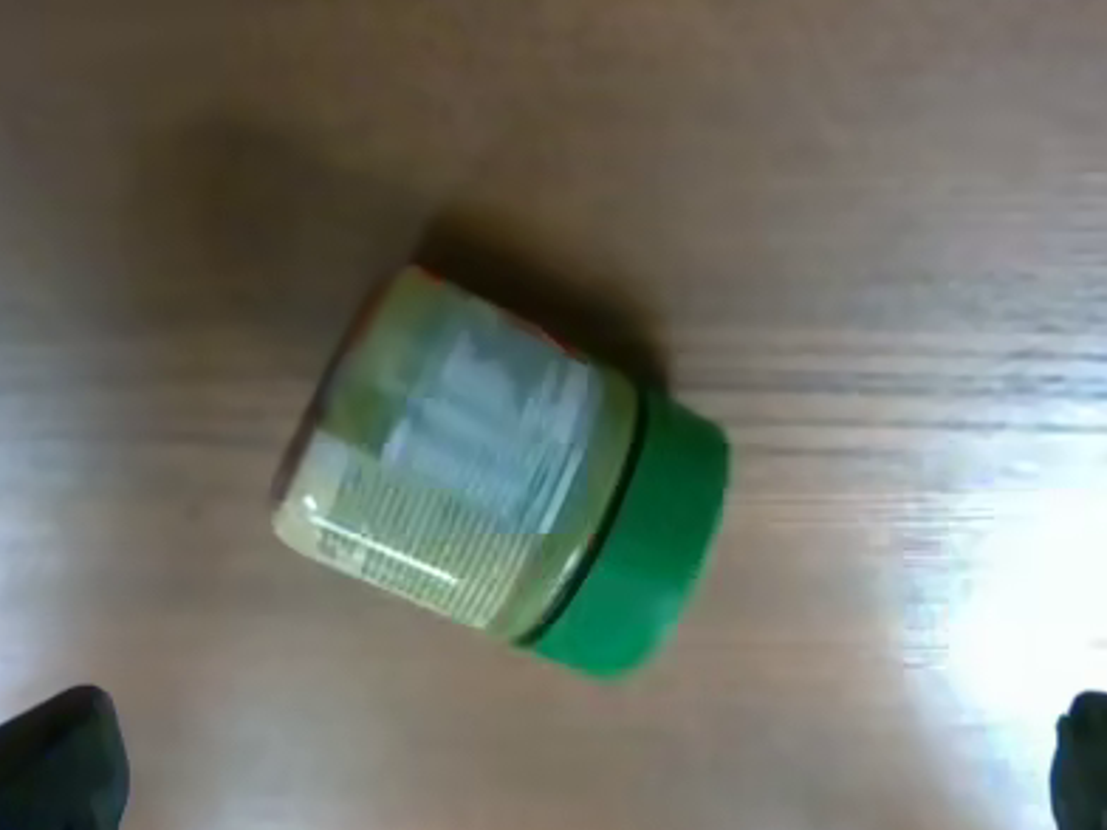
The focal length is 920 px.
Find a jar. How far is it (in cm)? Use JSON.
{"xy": [489, 501], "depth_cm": 18.6}
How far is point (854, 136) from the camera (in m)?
0.204
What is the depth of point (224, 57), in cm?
20.2
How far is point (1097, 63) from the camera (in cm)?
19.4
